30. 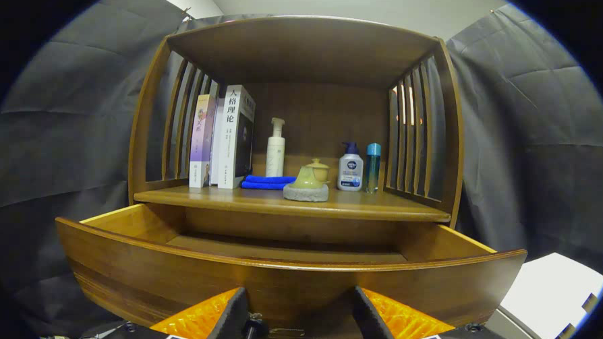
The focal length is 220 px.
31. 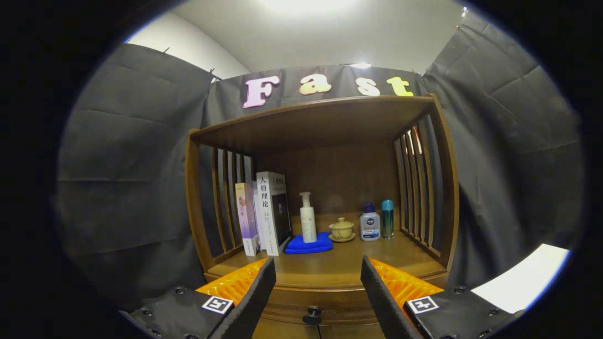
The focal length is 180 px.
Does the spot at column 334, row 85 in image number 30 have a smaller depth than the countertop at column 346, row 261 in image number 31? nope
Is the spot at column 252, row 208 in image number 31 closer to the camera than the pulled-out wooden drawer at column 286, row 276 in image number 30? nope
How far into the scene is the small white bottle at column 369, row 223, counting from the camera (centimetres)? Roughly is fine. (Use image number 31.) ~49 cm
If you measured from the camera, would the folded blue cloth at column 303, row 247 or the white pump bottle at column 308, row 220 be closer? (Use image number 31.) the folded blue cloth
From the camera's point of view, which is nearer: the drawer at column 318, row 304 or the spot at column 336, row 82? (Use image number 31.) the drawer at column 318, row 304
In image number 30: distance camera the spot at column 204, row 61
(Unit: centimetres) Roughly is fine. ~47 cm
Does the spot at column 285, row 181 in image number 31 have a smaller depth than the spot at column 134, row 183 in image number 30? nope
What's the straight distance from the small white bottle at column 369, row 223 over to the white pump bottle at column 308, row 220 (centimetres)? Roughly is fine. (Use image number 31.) ~19 cm
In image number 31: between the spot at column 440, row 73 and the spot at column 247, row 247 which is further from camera the spot at column 440, row 73
